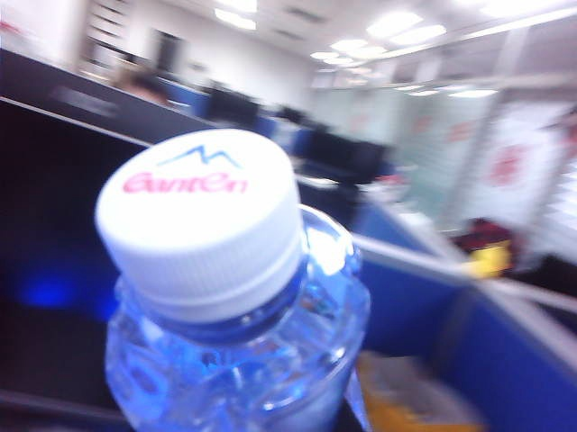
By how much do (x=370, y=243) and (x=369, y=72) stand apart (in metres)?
5.13

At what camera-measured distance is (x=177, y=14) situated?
496.1cm

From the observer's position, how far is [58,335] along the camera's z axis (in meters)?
0.51

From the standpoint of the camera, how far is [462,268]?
70.4 centimetres

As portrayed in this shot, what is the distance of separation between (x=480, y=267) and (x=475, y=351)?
15.2 cm

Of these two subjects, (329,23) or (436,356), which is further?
(329,23)

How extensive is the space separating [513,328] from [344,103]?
5.23 m

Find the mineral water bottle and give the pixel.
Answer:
(236,305)

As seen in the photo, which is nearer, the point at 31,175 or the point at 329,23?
the point at 31,175

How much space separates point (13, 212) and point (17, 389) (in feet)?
0.81

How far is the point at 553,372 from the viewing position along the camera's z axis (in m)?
0.50

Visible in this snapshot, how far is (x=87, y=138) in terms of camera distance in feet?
1.37

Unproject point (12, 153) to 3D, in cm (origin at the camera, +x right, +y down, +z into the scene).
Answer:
(-28.0, -6.1, 40.9)

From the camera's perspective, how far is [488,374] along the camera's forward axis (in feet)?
1.94

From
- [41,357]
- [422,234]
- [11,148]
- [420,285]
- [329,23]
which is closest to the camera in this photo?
[11,148]

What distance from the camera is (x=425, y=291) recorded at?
26.90 inches

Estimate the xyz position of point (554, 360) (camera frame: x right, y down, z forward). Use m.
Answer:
(0.319, 0.179, 0.503)

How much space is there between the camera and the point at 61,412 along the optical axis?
0.53 metres
